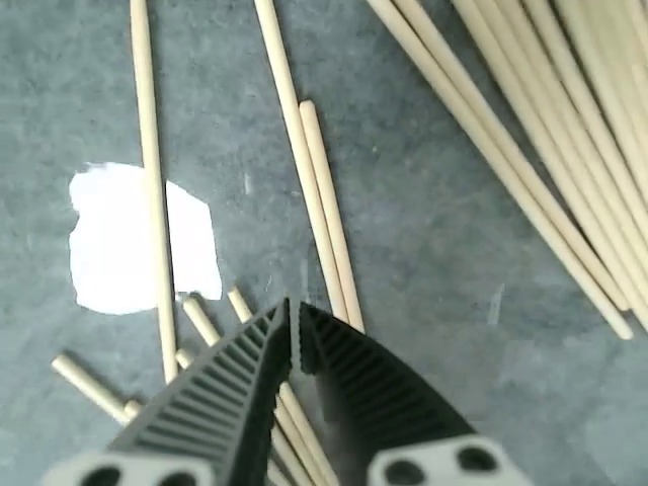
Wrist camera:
> which is nearer, point (197, 348) or point (147, 84)
Tell me briefly.
Point (147, 84), I think.
> From where this photo was taken, how far away is point (459, 214)? Tell me briefly.
About 18.4 centimetres.
> How far back from the lens is point (137, 134)? Tell me briefly.
The camera is 16.7 centimetres from point (137, 134).
> Report the point-to-point distance between point (147, 84) and point (498, 170). Tell me briefly.
Approximately 13.3 centimetres.
> Give the depth of point (498, 170) relative to the camera. Tell me briefly.
Roughly 17.7 centimetres from the viewpoint.
